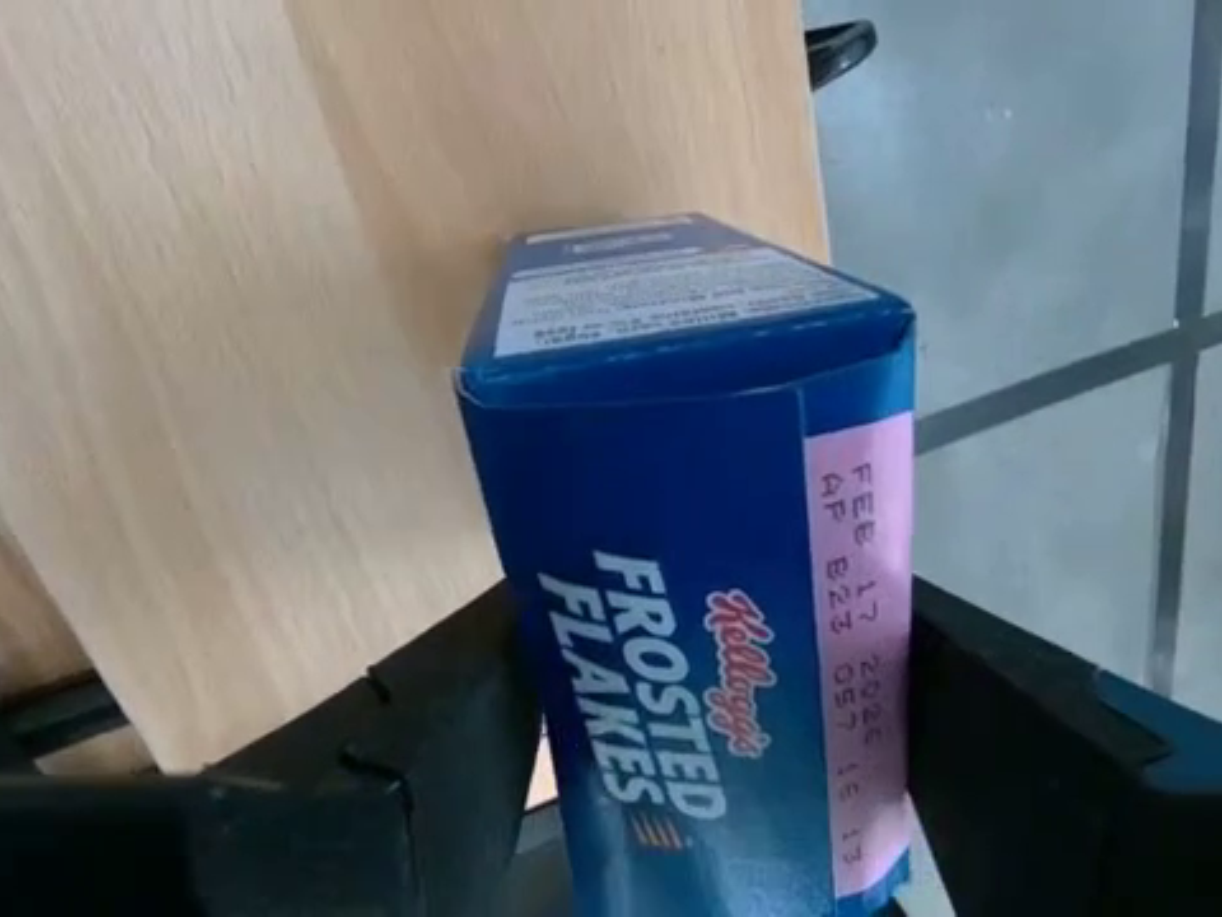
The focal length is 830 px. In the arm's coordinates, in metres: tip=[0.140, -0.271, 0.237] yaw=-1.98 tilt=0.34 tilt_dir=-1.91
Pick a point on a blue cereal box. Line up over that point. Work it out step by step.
Blue cereal box: at (683, 383)
Where the gripper would land: (719, 600)
Offset right in the picture ≈ -0.016 m
Offset up in the picture ≈ 0.036 m
Picture right, in the arm's axes = (cos(yaw), sin(yaw)) = (cos(-1.98), sin(-1.98)) = (-0.398, -0.917)
Picture up, in the arm's axes = (-sin(yaw), cos(yaw)) = (0.917, -0.398)
Move = offset right × picture right + offset up × picture up = -0.016 × (-0.398, -0.917) + 0.036 × (0.917, -0.398) = (0.039, 0.000) m
Goal = tip + move = (0.140, -0.271) + (0.039, 0.000) = (0.179, -0.271) m
Length of the move = √(0.039² + 0.000²) = 0.039 m
Lined up already (within 0.02 m)? 0.039 ≥ 0.02, so no
